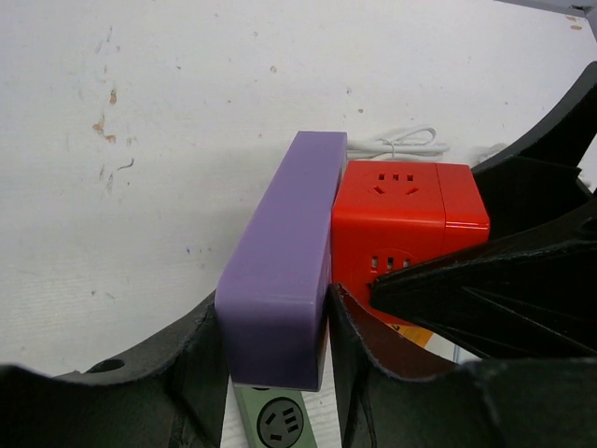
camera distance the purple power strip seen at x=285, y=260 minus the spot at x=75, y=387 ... 7.9cm
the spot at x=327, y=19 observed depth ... 43.9cm
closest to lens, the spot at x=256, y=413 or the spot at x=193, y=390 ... the spot at x=193, y=390
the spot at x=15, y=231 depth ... 27.2cm
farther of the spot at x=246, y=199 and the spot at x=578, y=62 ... the spot at x=578, y=62
